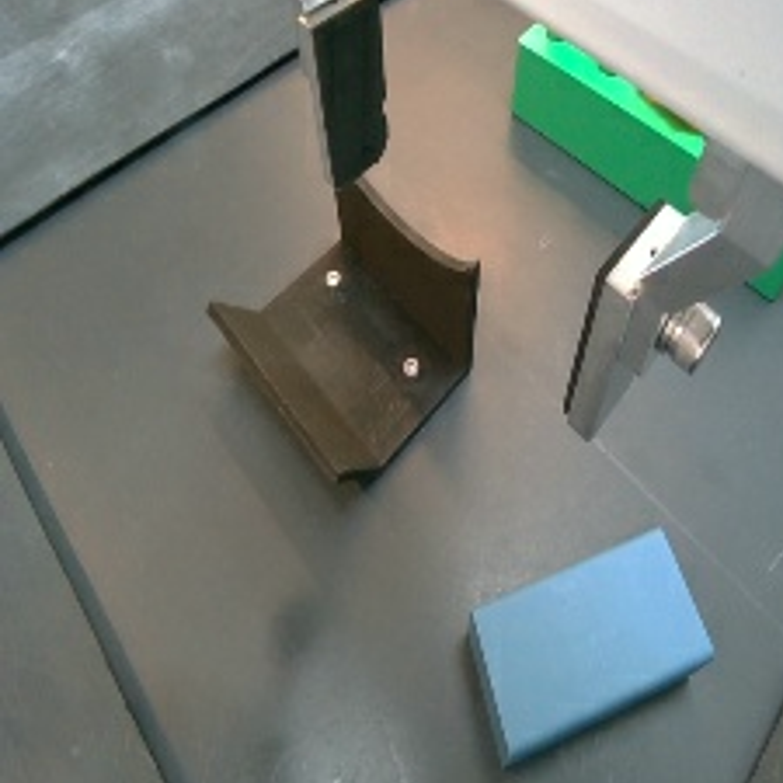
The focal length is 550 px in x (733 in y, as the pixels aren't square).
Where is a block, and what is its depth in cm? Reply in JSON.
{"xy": [562, 655], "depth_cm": 24.1}
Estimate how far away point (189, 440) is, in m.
0.322
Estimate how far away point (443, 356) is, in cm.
34.0
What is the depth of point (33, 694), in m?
0.233
